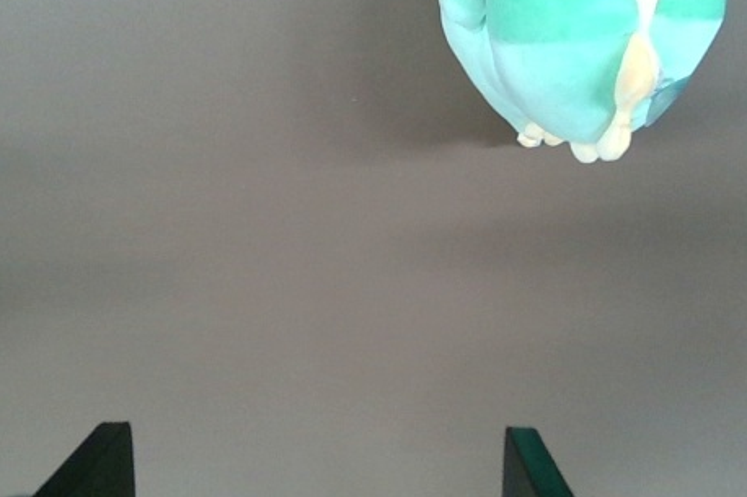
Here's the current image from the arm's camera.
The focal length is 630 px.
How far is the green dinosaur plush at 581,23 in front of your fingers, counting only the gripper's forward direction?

11.2 centimeters

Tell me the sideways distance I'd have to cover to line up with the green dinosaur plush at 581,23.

10.1 centimeters right

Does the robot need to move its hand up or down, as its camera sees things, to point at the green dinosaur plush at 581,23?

up

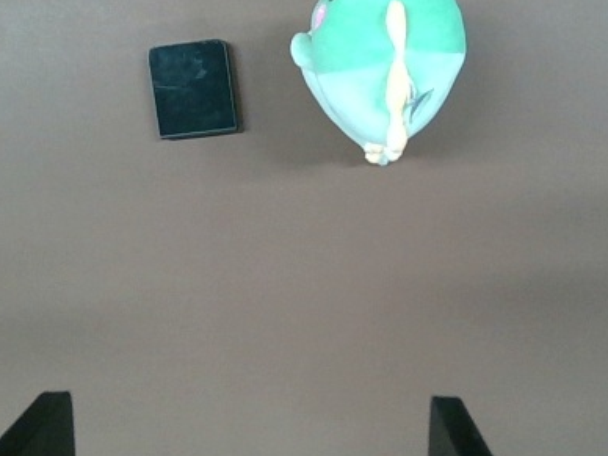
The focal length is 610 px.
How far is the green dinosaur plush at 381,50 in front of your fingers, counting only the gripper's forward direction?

22.6 centimeters

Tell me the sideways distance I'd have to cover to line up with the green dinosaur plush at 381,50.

6.5 centimeters right

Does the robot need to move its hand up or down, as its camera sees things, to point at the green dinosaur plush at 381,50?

up

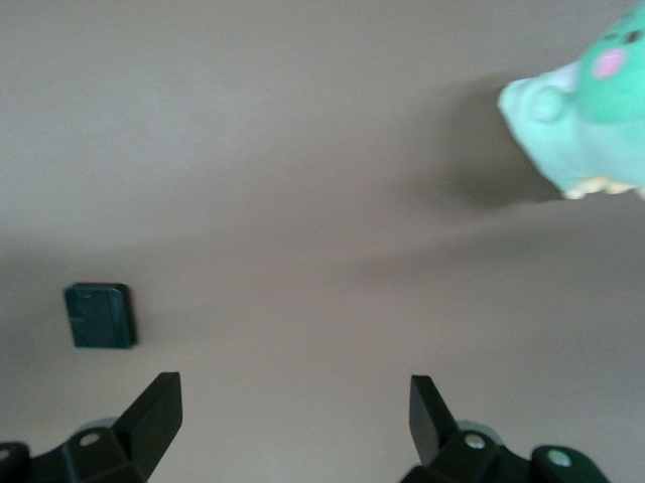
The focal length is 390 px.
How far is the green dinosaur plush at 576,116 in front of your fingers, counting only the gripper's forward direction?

13.0 centimeters

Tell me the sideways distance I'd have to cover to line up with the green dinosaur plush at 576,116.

19.4 centimeters right

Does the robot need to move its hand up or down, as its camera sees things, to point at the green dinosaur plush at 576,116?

up

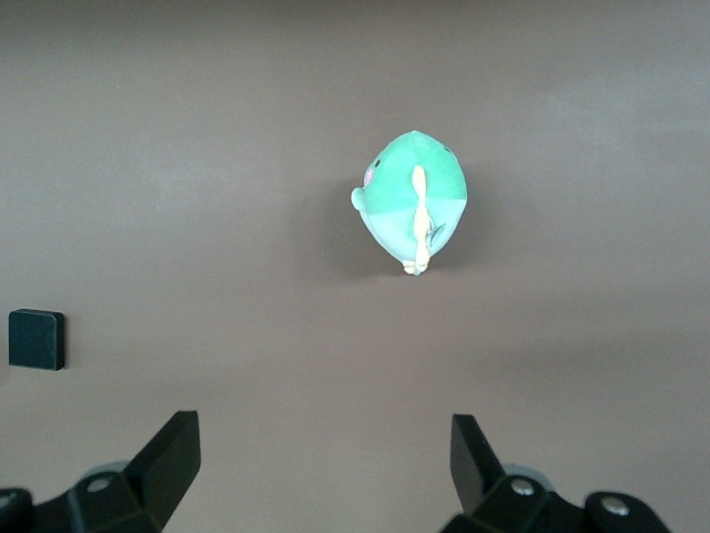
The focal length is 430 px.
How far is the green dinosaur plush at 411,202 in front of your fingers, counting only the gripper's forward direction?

24.9 centimeters

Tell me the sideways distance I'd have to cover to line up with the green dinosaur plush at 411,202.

6.3 centimeters right

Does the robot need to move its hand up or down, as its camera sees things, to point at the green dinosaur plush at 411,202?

up

